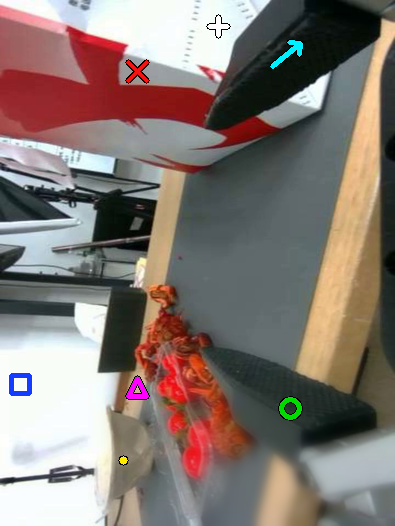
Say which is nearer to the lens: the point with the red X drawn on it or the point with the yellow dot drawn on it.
the point with the red X drawn on it
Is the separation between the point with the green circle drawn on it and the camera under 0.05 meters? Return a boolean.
false
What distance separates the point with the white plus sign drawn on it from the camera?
0.20 meters
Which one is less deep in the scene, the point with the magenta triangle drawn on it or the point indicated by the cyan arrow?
the point indicated by the cyan arrow
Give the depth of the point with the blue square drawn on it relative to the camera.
0.79 meters
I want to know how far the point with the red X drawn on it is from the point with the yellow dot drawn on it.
0.56 meters
